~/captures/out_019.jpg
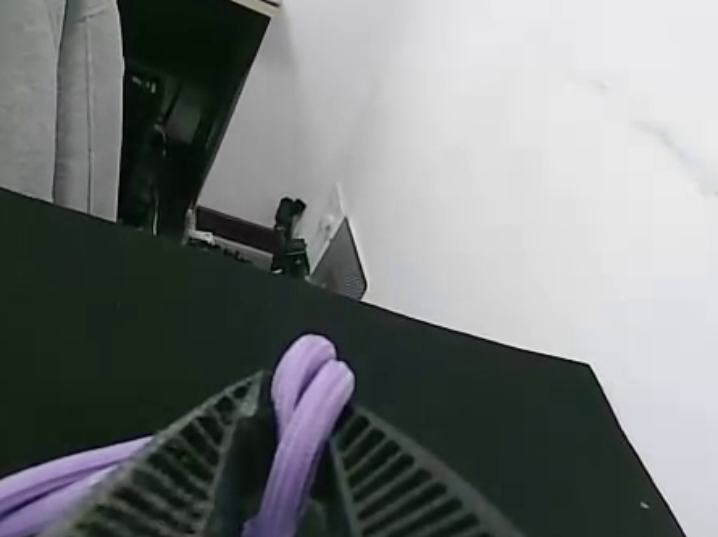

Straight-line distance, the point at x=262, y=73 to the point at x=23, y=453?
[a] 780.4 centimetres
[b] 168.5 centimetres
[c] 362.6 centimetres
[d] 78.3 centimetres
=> [b]
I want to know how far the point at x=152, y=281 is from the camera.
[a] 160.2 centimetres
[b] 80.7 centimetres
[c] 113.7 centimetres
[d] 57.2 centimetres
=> [d]
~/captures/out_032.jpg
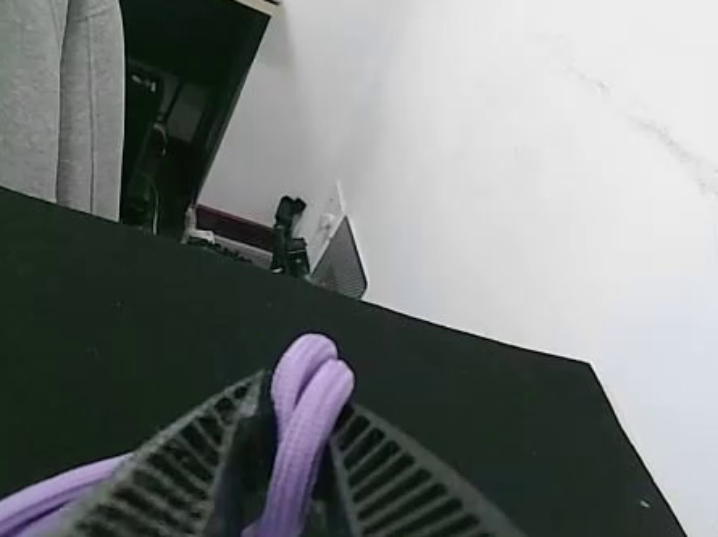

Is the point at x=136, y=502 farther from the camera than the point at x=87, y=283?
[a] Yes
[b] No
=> [b]
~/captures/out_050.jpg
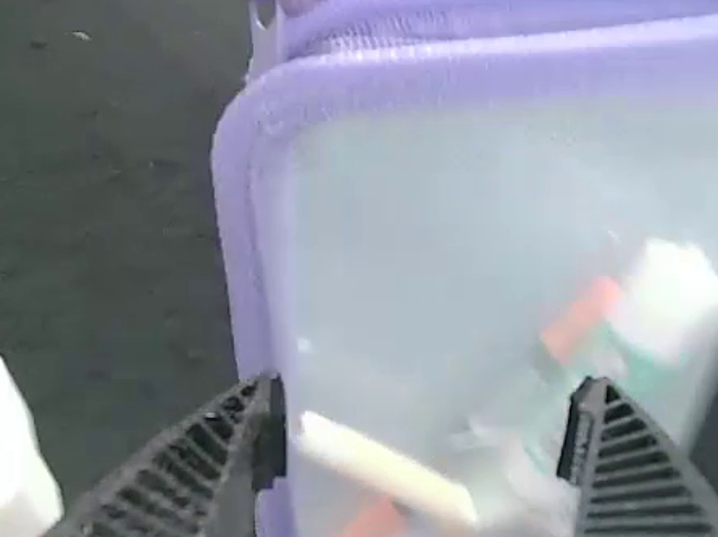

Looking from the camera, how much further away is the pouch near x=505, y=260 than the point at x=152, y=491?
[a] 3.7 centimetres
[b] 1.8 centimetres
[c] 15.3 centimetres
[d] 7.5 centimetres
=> [d]
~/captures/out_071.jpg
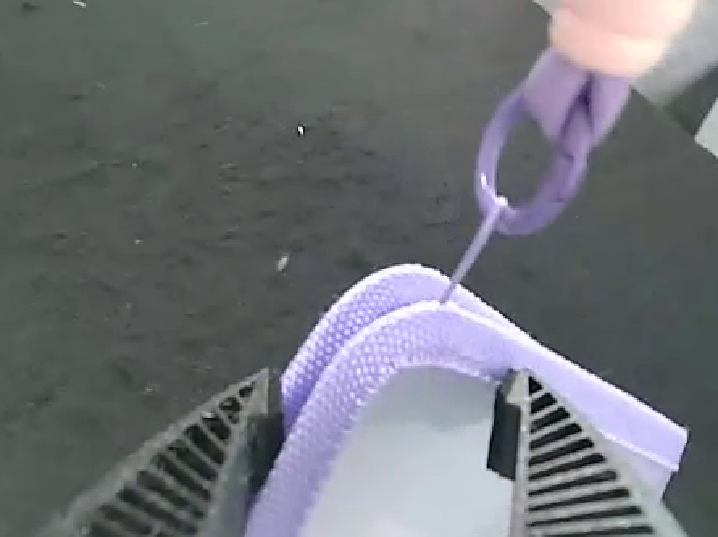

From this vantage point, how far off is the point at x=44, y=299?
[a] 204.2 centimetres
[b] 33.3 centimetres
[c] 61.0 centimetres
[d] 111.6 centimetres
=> [b]
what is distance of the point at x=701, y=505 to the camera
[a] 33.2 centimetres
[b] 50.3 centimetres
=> [a]
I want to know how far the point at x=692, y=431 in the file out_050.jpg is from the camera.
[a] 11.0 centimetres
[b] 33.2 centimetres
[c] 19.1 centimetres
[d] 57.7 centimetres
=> [b]
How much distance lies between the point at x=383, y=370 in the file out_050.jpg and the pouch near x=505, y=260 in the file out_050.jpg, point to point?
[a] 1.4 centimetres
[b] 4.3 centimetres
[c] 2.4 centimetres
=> [b]
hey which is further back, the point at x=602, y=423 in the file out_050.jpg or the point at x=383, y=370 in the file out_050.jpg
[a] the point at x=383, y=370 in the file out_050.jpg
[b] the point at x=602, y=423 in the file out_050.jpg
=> [a]
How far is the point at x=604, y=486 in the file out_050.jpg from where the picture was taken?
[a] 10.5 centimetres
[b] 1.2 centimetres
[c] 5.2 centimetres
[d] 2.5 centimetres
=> [a]
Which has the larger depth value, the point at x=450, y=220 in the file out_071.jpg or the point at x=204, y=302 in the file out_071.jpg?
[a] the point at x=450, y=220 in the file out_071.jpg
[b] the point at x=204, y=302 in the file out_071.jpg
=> [a]
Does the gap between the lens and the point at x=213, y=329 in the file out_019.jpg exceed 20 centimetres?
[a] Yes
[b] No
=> [a]
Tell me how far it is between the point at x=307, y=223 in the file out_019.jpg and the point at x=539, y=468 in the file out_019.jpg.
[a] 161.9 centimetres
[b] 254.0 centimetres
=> [a]
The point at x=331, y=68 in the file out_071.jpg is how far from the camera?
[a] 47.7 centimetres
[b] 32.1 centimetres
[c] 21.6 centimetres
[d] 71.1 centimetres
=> [a]
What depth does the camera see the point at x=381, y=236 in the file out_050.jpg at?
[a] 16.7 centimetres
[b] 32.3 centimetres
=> [a]
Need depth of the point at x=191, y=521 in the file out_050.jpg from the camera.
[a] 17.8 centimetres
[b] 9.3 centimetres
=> [b]
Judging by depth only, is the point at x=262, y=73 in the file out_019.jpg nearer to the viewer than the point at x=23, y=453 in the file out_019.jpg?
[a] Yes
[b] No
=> [b]
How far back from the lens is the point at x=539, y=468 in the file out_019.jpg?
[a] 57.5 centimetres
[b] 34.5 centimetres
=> [a]
